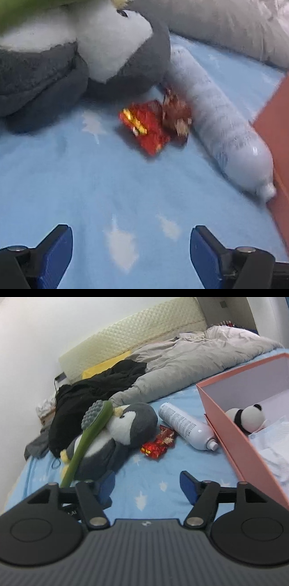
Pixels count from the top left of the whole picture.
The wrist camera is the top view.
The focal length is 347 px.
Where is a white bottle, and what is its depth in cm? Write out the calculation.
Position in the image: (221, 126)
Endpoints: (199, 139), (238, 109)
Span in pixels = √((238 - 199)² + (139 - 109)²) = 49 px
Real span ≈ 5.9 cm
Depth = focal length × real span / span in pixels = 347 × 5.9 / 49 = 41.8 cm
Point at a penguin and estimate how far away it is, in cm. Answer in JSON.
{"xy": [41, 66], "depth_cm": 27.9}
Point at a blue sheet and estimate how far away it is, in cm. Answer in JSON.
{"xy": [87, 177], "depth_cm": 30.1}
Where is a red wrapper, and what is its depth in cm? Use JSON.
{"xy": [147, 131], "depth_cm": 35.0}
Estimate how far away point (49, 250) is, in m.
0.110
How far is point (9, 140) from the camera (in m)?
0.289
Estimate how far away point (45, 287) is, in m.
0.096
